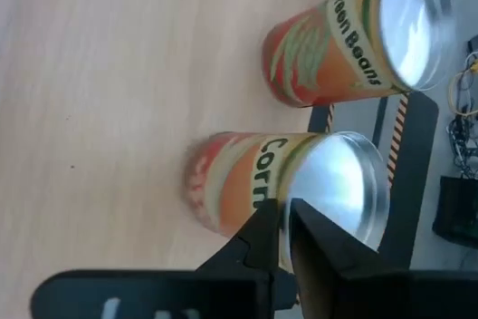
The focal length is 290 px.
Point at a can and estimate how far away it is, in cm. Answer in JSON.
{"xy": [364, 47], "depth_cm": 14.3}
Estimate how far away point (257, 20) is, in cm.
20.7
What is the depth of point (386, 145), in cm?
186.7
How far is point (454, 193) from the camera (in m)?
2.226
